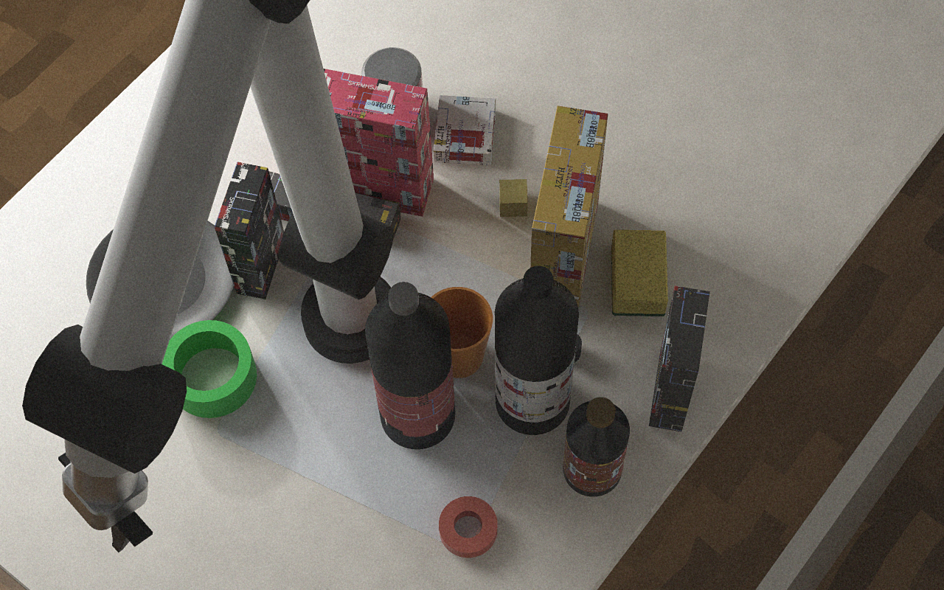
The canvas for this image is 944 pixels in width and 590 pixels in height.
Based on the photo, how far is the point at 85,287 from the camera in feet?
6.328

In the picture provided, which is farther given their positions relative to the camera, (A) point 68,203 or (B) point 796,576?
(A) point 68,203

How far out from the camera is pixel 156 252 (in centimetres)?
121.6

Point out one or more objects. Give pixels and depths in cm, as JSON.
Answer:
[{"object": "sponge", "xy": [639, 273], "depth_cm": 188.1}]

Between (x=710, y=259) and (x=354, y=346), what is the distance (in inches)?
17.75

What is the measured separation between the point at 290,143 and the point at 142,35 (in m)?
1.827

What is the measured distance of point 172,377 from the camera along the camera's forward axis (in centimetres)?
123.9

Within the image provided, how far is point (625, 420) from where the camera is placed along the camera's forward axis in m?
1.701

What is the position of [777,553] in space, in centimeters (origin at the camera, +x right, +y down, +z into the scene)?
(51.6, 43.7, 266.2)

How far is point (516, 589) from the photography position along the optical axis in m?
1.751

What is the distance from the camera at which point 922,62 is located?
205.8 cm

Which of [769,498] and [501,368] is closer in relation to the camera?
[501,368]

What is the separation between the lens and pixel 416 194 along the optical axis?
1918 mm

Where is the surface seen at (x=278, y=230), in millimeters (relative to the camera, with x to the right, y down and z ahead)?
(-235, -78, 1910)

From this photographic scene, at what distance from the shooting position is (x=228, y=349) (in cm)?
188.1

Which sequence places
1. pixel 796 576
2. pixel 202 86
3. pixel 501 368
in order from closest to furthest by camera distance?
1. pixel 202 86
2. pixel 796 576
3. pixel 501 368

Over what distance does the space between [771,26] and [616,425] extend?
2.253 feet

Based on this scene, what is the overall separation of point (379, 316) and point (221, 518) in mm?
352
